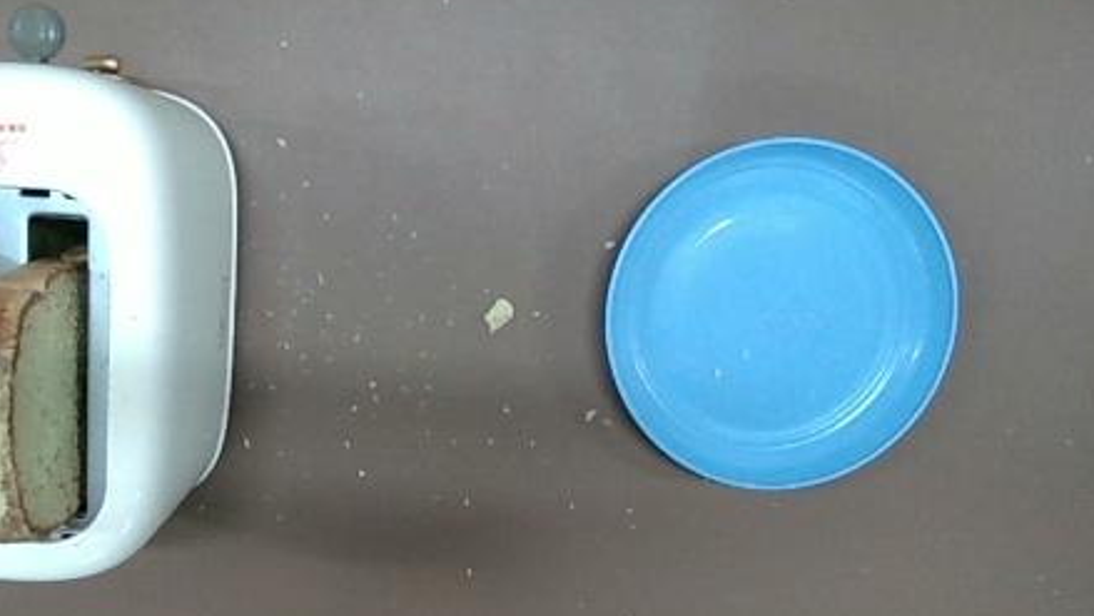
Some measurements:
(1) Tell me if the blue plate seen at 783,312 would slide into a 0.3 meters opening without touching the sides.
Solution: yes
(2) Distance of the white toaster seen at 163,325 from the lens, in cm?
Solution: Close to 41.1 centimeters.
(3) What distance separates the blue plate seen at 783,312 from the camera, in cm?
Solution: Estimated at 55.4 centimeters.
